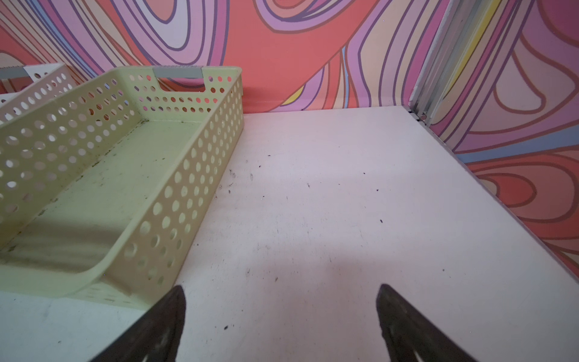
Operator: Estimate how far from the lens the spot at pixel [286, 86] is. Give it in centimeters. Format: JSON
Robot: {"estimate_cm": 38.9}
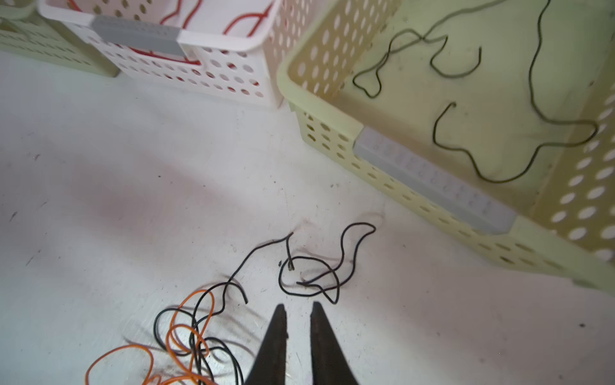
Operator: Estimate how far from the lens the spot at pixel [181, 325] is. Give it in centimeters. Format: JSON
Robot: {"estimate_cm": 18.0}
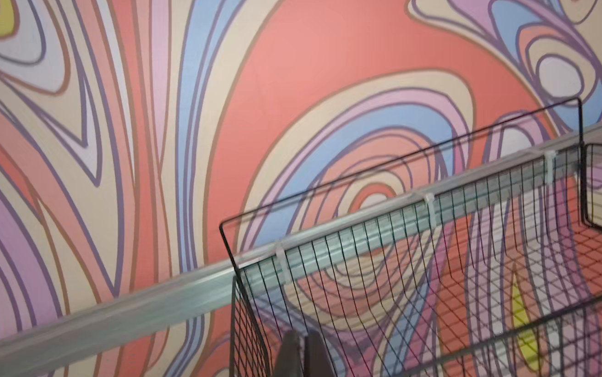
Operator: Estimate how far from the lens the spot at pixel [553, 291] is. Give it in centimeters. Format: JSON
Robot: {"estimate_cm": 40.2}
